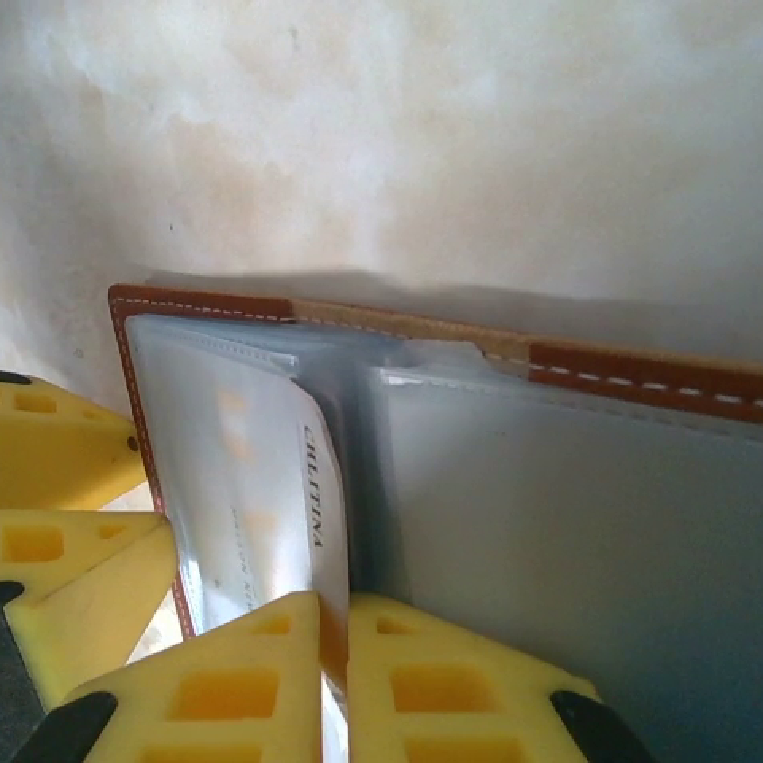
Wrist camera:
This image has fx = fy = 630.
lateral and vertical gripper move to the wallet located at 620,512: 3.0 cm to the right; 3.2 cm up
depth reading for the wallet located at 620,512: 6.6 cm
